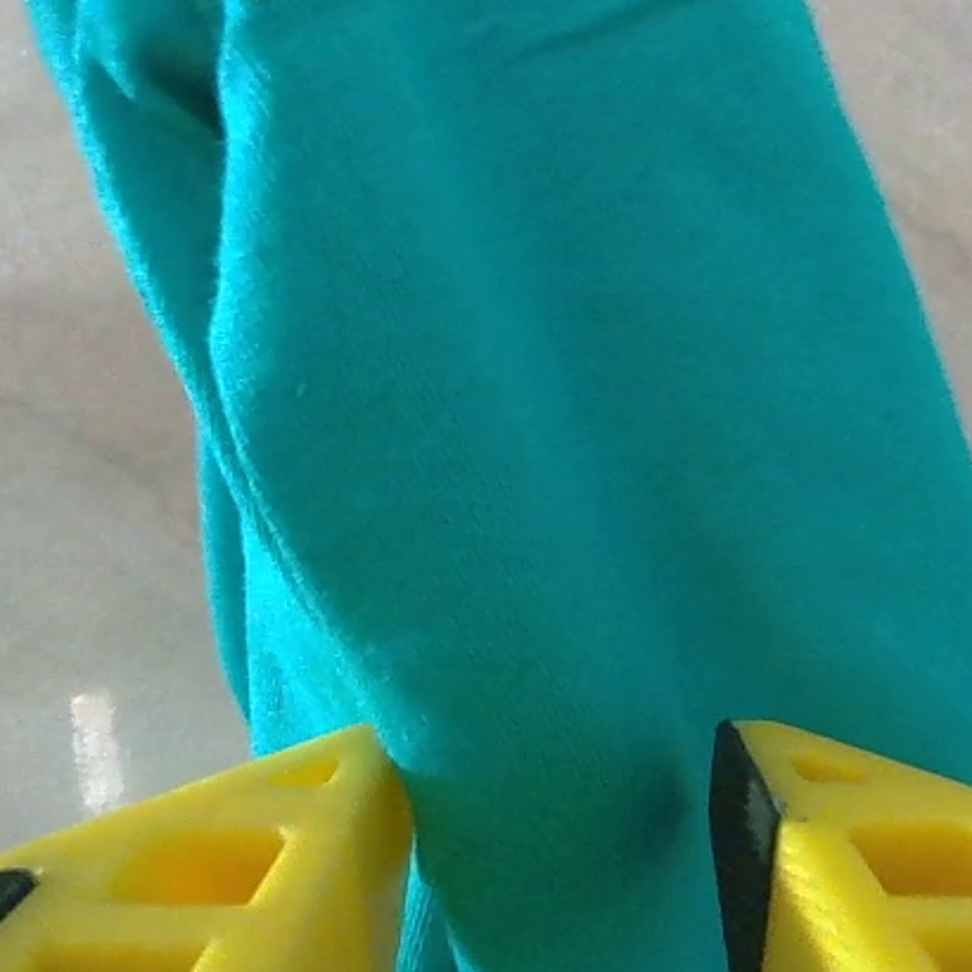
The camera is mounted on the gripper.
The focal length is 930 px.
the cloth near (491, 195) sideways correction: Left by 7 mm.
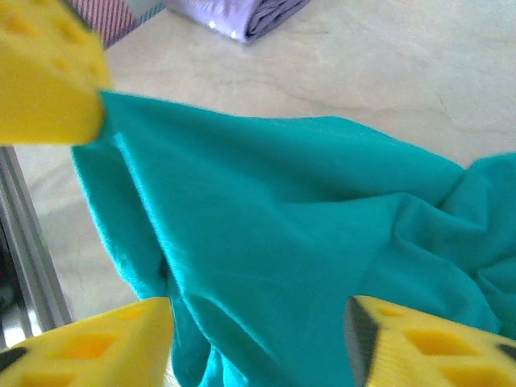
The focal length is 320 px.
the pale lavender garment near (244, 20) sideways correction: Left by 17 mm.
